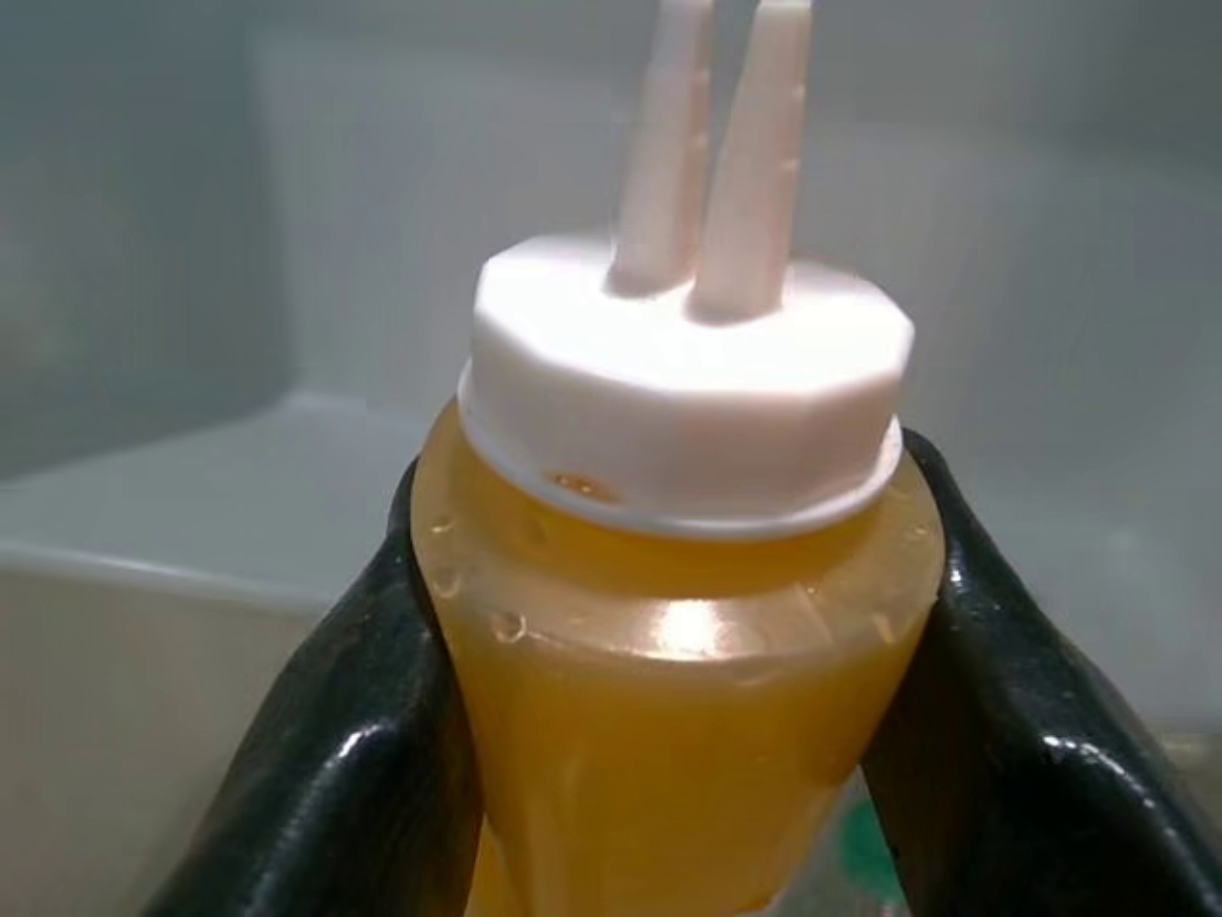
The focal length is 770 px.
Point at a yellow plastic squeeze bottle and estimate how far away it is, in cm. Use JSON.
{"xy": [676, 535], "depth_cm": 5.6}
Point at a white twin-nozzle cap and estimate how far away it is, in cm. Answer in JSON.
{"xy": [676, 381], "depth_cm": 5.3}
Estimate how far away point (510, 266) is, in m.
0.064
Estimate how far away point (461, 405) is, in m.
0.065
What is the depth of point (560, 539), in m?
0.059
